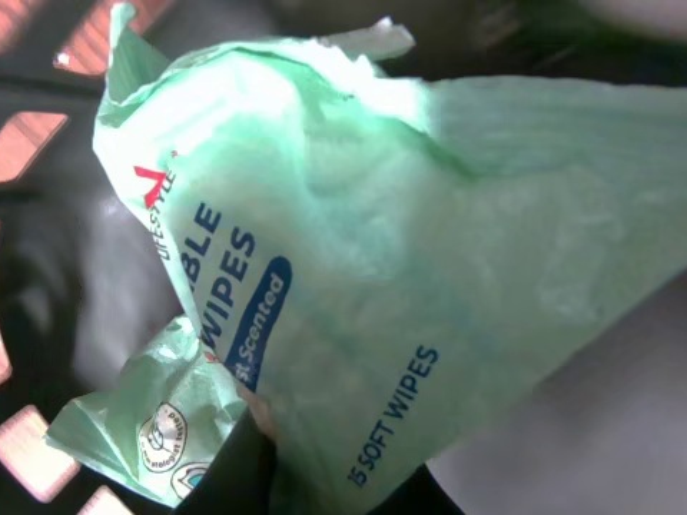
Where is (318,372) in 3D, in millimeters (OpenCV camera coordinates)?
(-4, 18, 71)

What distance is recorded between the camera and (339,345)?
71mm

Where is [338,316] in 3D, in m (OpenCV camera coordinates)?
(-0.001, 0.009, 0.071)

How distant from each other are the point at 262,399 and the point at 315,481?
1.4 cm

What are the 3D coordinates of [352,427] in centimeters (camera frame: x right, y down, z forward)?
(0.1, 2.5, 6.8)

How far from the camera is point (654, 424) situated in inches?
3.88

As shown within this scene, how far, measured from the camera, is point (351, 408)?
0.07 metres

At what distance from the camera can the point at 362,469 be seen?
0.07m

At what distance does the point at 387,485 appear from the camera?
0.216ft

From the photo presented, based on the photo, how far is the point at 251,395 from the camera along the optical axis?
0.240 ft

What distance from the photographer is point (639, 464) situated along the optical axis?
0.10m

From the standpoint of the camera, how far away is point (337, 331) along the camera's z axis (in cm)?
7.1

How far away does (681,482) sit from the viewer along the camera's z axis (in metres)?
0.10
